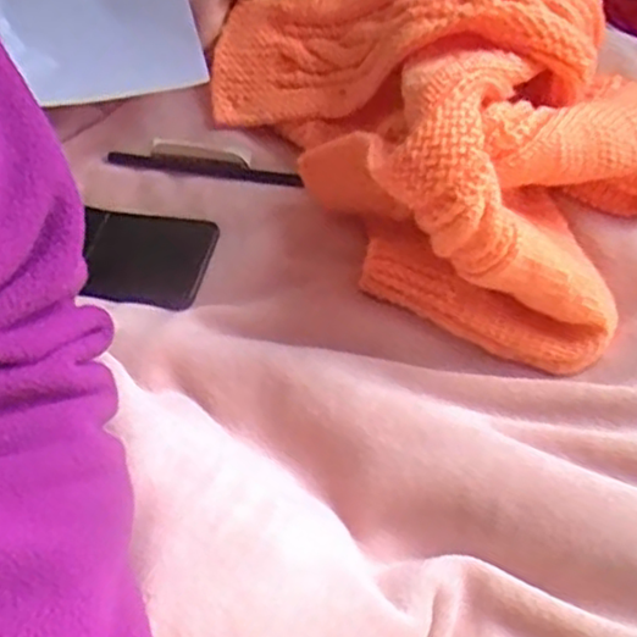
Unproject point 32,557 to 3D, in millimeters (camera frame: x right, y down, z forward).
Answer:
(-95, 80, 266)

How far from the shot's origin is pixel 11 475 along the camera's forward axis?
28.4 centimetres

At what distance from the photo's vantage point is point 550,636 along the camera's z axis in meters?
0.372

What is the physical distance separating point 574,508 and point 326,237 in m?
0.231

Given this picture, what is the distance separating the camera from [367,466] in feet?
1.339

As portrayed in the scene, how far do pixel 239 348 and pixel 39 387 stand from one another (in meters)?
0.151

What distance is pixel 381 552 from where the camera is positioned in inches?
15.85

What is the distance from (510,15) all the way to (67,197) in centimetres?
27.1

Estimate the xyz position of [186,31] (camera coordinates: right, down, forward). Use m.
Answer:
(-0.091, -0.197, 0.567)

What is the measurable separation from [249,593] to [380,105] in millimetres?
314

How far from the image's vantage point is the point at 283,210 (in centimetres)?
54.1

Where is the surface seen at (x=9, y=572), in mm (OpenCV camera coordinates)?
(-102, 84, 262)

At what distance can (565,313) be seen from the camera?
46.1 cm

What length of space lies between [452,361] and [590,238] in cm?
13.4

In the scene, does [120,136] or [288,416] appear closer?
[288,416]

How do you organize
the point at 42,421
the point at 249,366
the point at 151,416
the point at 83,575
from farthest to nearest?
the point at 249,366
the point at 151,416
the point at 42,421
the point at 83,575

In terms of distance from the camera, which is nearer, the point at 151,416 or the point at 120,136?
the point at 151,416

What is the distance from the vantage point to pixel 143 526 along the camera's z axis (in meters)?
0.333

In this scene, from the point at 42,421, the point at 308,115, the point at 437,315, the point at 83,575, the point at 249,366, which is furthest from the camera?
the point at 308,115

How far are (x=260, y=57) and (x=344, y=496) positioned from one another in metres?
0.325

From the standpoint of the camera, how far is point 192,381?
43.6cm

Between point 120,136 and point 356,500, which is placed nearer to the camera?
point 356,500

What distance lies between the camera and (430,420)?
41.9cm
